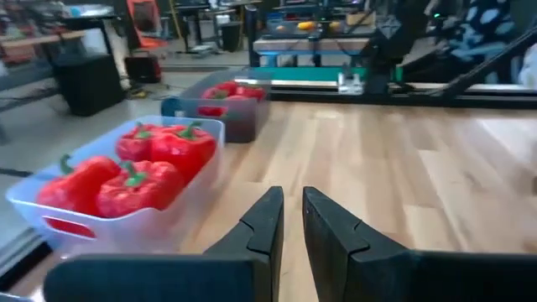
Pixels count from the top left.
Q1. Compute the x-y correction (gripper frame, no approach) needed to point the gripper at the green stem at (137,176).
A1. 5.2 inches left; 1.9 inches down

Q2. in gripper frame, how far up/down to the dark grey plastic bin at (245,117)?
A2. 1.7 inches down

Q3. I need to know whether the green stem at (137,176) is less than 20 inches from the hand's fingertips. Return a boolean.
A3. True

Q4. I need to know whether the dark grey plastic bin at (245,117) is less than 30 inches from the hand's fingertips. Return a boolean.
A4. True

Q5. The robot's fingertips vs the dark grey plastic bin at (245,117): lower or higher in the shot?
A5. Lower

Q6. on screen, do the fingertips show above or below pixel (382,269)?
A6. Above

